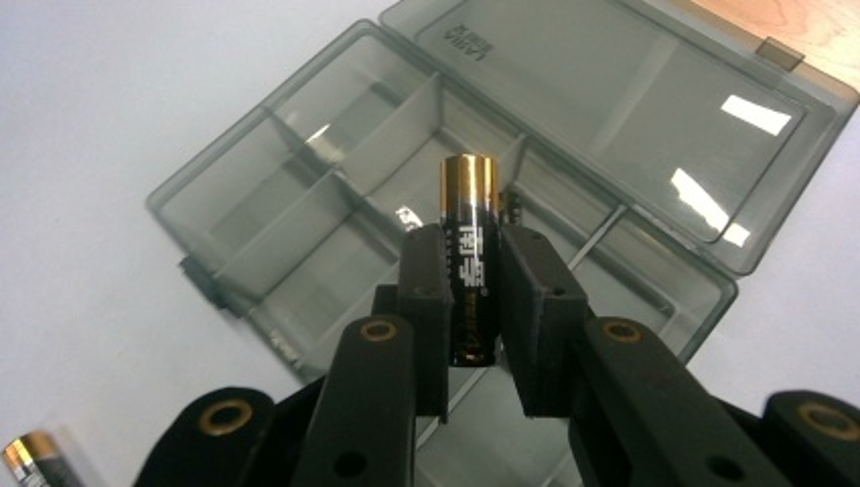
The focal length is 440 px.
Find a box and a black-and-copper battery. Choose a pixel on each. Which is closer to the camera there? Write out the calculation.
Box: at (658, 132), depth ≈ 21.8 cm
Black-and-copper battery: at (473, 244), depth ≈ 9.7 cm
Comparison: 9.7 < 21.8
Closer: black-and-copper battery
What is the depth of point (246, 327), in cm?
20.3
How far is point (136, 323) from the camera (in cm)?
20.7
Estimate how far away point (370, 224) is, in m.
0.21
